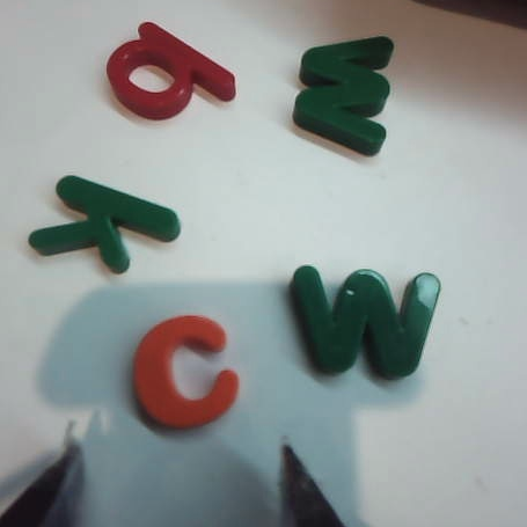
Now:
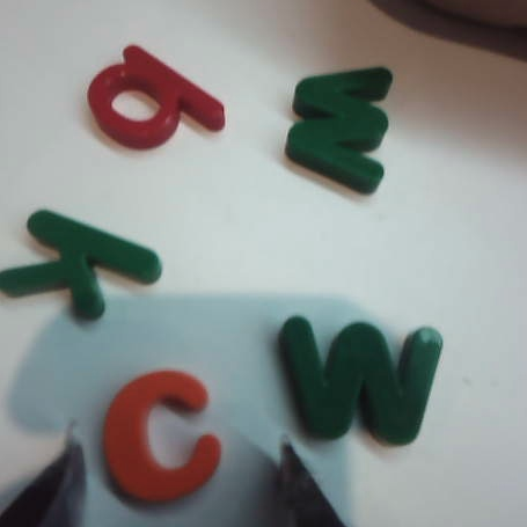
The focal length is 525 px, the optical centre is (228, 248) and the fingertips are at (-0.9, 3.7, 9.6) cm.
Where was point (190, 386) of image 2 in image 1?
[210, 328]
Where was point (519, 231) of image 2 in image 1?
[514, 185]
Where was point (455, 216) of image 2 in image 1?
[454, 173]
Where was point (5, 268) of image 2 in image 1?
[37, 229]
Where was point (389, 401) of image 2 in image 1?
[391, 338]
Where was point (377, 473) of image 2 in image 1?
[379, 403]
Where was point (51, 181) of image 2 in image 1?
[75, 150]
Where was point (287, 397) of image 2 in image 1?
[298, 339]
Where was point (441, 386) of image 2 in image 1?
[440, 325]
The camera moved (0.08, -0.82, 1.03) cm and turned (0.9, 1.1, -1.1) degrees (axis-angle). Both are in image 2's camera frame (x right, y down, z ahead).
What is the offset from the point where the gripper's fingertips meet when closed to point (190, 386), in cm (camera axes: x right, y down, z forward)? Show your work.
In image 1: (210, 328)
Lens distortion: small
Without the rotation = (210, 328) rotated by (-0.9, -1.1, 1.1) degrees = (198, 336)
Parallax in y = 336 - 386 = -50 px
Pixels from centre = 336 - 248 = 88 px
Depth = (focal length * move down - pixels from centre * move ahead) / parallax = (525 * (-0.82) - 88 * 1.03) / (-50) = (-430.5 - 90.64) / (-50) = -521.14 / (-50) = 10.4 cm
Right of the camera = (x - centre x) * depth / focal length = (190 - 228) * 10.4 / 525 = -0.8 cm
Down from the camera = (y - centre y) * depth / focal length = (386 - 248) * 10.4 / 525 = 2.7 cm
From the fingertips = (right, down, depth) - fingertips = (-0.8, 2.7, 10.4) - (-0.9, 3.7, 9.6) = (0.1, -1.0, 0.8) cm
Would closing now pinch that exact spot? maybe
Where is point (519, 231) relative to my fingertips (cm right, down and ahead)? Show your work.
In image 1: (514, 185)
Lens distortion: small
Without the rotation = (514, 185) rotated by (-0.9, -1.1, 1.1) degrees = (502, 199)
Parallax in y = 199 - 231 = -32 px
Pixels from centre = 199 - 248 = -49 px
Depth = (focal length * move down - pixels from centre * move ahead) / parallax = (525 * (-0.82) - (-49) * 1.03) / (-32) = (-430.5 - (-50.47)) / (-32) = -380.03 / (-32) = 11.9 cm
Right of the camera = (x - centre x) * depth / focal length = (519 - 228) * 11.9 / 525 = 6.6 cm
Down from the camera = (y - centre y) * depth / focal length = (231 - 248) * 11.9 / 525 = -0.4 cm
From the fingertips = (right, down, depth) - fingertips = (6.6, -0.4, 11.9) - (-0.9, 3.7, 9.6) = (7.5, -4.1, 2.3) cm
Would closing now pinch that exact spot? no
